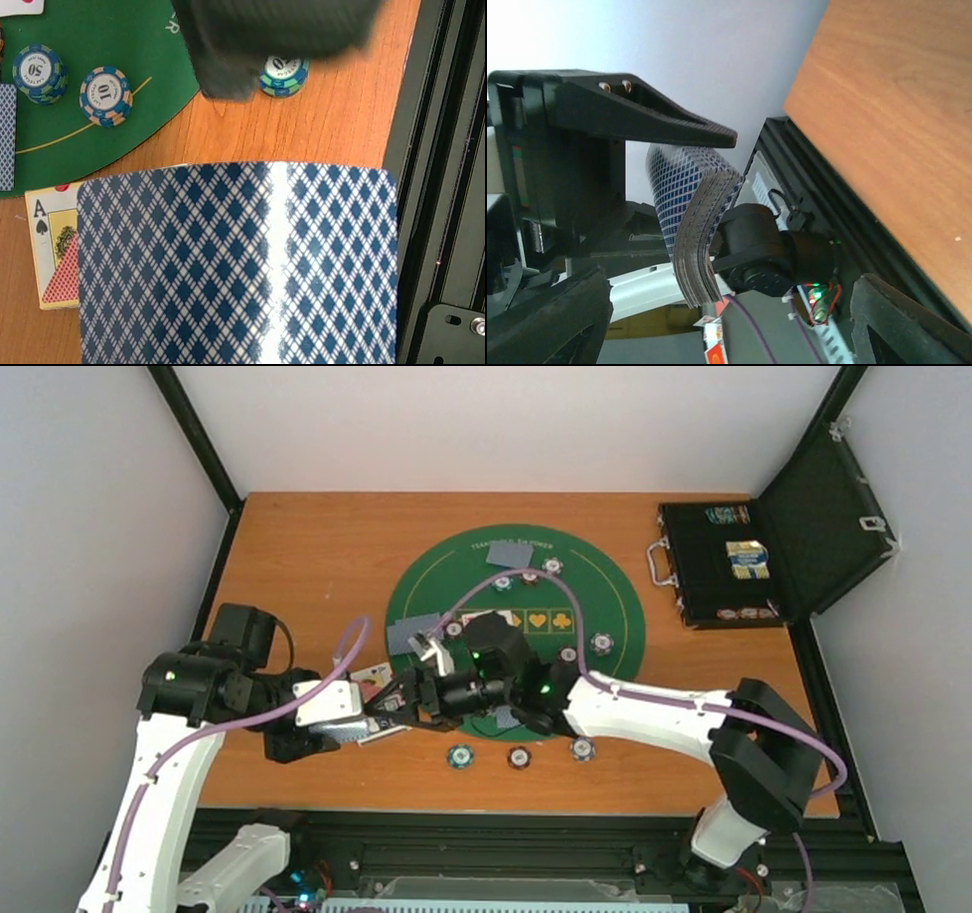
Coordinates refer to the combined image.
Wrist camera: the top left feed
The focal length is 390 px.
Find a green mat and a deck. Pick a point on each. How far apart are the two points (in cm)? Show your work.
Green mat: pixel (65, 134), depth ≈ 31.3 cm
Deck: pixel (238, 318), depth ≈ 5.9 cm
Gap in the image plane ≈ 17.1 cm
Depth gap = 31.3 - 5.9 = 25.4 cm
Distance = √(gap in the image plane² + depth gap²) = √(17.1² + 25.4²) = 30.6 cm
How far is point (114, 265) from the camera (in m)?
0.068
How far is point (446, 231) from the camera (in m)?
0.282
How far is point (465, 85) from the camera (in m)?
0.278
